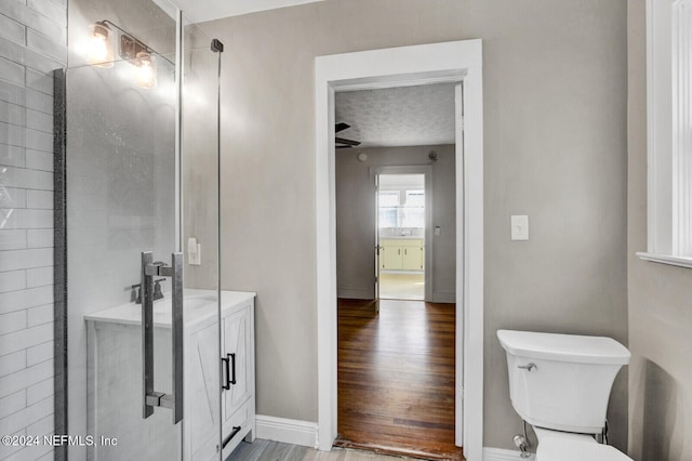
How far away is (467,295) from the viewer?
5.98 ft

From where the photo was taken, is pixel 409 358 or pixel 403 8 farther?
pixel 409 358

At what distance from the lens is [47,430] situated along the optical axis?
109 centimetres

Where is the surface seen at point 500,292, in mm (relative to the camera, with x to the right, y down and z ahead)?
(789, 318, 1764)

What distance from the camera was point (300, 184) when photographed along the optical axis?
201 centimetres

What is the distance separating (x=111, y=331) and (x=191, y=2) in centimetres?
187

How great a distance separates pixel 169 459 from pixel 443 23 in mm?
2235

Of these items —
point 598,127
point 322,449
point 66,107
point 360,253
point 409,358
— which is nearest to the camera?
point 66,107

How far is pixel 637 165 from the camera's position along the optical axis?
153 cm

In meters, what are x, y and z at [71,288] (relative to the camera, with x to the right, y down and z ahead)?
(-0.87, 0.18, 1.09)

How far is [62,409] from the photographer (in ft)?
3.59

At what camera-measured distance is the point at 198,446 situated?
1.51m

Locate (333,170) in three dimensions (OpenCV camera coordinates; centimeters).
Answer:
(-7, -36, 205)

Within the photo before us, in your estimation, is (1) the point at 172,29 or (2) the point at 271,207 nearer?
(1) the point at 172,29

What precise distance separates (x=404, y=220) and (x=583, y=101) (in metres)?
6.85

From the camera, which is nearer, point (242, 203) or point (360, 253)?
point (242, 203)

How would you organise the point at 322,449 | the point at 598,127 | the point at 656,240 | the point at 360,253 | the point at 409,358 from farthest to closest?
the point at 360,253
the point at 409,358
the point at 322,449
the point at 598,127
the point at 656,240

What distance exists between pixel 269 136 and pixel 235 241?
67 cm

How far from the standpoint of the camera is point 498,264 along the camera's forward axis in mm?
1763

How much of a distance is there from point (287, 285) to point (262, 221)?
0.41m

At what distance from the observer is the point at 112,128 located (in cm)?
105

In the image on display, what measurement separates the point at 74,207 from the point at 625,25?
7.82 feet

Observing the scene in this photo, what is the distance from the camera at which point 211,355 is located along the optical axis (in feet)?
4.82
